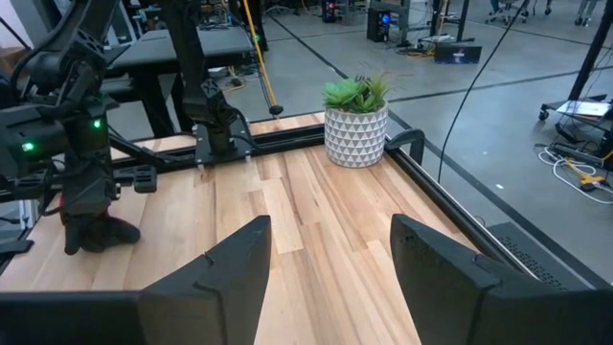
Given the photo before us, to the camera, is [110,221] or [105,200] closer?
[105,200]

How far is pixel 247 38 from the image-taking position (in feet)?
3.88

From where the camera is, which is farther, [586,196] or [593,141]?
[593,141]

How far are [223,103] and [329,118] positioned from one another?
226mm

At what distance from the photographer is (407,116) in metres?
2.86

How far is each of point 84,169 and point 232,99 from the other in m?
3.14

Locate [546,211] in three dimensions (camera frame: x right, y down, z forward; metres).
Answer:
(1.360, 0.204, 1.718)

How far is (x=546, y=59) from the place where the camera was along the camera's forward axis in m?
3.88

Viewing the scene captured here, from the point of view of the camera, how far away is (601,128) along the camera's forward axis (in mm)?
2088

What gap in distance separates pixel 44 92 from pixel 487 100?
346.0 cm

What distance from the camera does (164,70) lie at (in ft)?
3.41

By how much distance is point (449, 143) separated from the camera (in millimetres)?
2411

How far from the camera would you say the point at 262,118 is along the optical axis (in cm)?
296.2

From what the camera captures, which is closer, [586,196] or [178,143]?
[178,143]

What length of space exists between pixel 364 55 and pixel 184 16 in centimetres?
455.3

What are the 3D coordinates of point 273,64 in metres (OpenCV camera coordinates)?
(-0.457, -1.649, 4.634)

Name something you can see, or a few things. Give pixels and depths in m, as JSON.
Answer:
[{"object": "table", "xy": [192, 244], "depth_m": 0.512}]

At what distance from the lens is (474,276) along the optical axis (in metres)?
0.06
